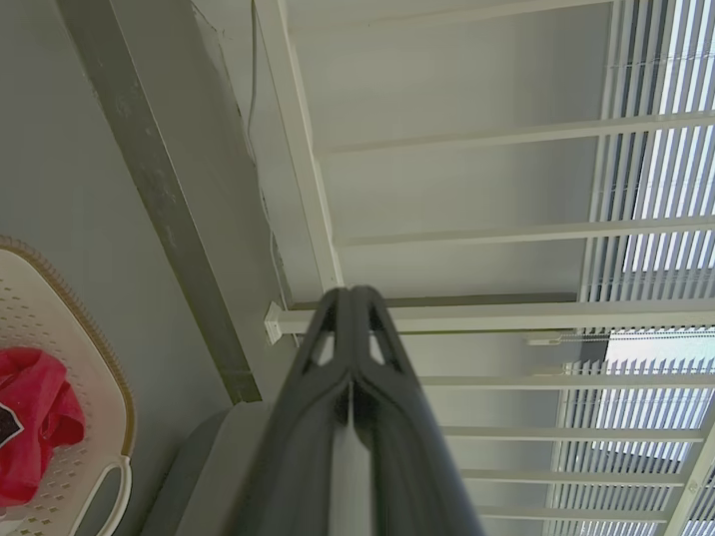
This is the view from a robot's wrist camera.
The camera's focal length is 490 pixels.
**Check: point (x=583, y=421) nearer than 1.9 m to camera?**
yes

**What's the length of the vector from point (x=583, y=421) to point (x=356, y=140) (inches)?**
35.1

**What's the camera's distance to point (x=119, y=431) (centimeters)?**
51.0

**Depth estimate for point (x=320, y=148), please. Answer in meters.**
0.869

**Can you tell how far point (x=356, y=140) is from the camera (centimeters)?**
110.8

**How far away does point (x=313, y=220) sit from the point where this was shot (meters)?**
0.927

